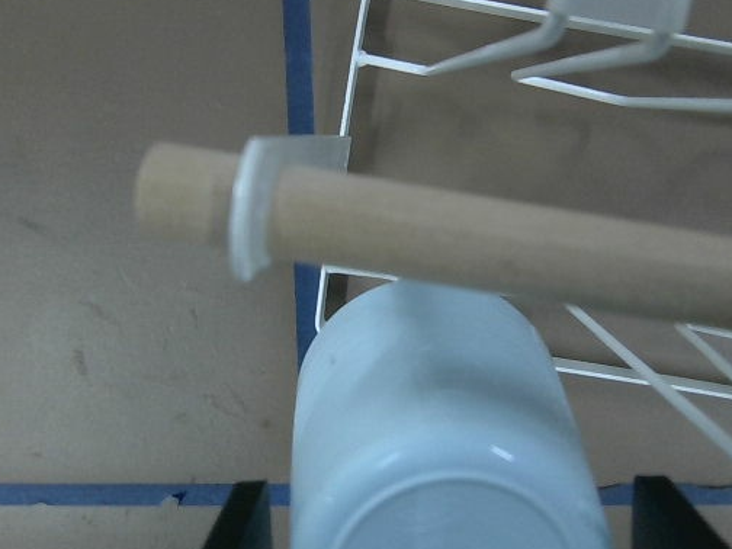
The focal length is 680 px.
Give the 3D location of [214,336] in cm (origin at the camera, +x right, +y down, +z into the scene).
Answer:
(-6.1, 2.5, 27.7)

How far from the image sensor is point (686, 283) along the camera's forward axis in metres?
0.09

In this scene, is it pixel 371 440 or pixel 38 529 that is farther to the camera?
pixel 38 529

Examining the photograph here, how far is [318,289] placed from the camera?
271 millimetres

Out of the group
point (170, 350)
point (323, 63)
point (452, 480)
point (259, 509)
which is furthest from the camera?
point (170, 350)

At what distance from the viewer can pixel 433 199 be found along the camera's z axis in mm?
90

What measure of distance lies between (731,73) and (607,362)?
120 mm

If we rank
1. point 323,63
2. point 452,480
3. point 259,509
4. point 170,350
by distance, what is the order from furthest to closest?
point 170,350 → point 323,63 → point 259,509 → point 452,480

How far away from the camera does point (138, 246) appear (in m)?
0.27

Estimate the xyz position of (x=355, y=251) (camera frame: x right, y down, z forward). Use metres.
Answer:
(-0.001, -0.003, 0.089)

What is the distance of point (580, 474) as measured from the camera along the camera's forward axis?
0.12m

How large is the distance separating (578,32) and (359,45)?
8.2 centimetres

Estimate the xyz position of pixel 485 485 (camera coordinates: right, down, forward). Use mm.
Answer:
(20, 35, 112)

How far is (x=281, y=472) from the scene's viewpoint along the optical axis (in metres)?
0.29

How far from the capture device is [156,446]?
0.941ft

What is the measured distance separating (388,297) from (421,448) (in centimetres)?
6.7

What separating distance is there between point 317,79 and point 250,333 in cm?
10.4

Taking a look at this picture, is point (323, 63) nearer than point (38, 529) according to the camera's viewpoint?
Yes

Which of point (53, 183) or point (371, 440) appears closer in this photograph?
point (371, 440)

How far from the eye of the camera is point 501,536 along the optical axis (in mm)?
113

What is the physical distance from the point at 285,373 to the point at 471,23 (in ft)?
0.51

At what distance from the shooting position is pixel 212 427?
28.4 cm

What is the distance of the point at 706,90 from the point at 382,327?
173mm
